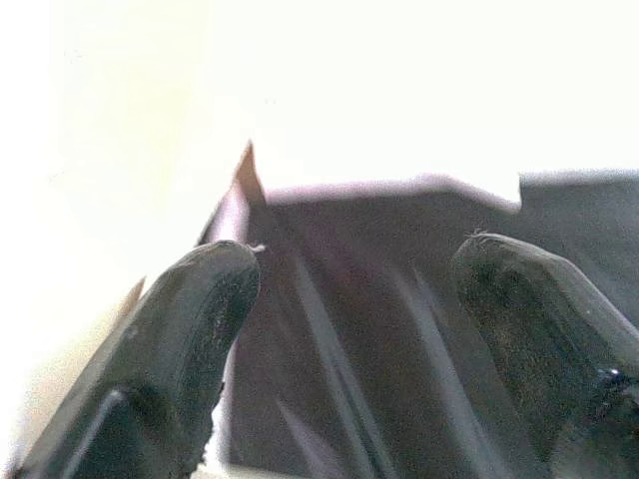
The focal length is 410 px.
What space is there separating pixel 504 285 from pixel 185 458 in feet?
0.220

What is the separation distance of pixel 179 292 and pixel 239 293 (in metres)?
0.016

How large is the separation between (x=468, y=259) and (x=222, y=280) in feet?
0.186

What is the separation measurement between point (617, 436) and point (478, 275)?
0.040 metres

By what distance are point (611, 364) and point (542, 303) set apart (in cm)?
1.4

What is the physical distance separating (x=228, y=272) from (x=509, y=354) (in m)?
0.058

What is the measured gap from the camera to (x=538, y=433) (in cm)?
6.9

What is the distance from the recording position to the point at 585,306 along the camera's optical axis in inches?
2.57

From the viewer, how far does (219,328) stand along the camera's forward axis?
73mm

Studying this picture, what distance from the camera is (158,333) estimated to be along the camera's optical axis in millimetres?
62

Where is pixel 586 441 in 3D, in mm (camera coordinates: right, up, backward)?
(40, -31, -61)

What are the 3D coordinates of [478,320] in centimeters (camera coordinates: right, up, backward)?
(3.6, -1.9, -9.4)

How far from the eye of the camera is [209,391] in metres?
0.072

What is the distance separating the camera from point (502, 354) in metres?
0.083

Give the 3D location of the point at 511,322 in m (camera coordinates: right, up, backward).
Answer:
(0.037, -0.016, -0.079)

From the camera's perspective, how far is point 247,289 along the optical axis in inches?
3.44

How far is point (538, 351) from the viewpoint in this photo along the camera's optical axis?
70 mm

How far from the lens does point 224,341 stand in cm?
7.6
